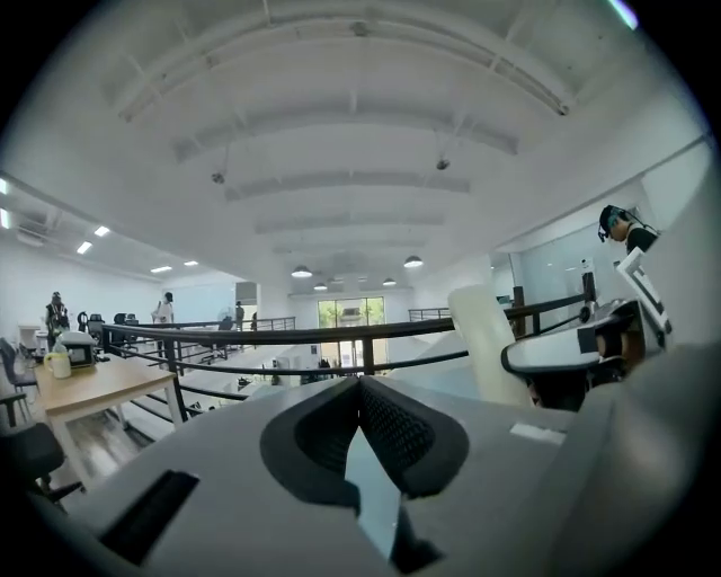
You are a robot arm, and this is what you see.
Q1. how far away is the spot at (486, 193) from the camera in this shot
a) 5.4 ft
b) 11.8 ft
A1. b) 11.8 ft

Q2. I'm wondering how far the spot at (371, 159) is from the spot at (254, 209).
a) 10.5 ft
b) 6.3 ft
A2. a) 10.5 ft

Q3. At what distance from the camera does the spot at (288, 228) appear?
a) 24.8 ft
b) 15.7 ft
A3. b) 15.7 ft

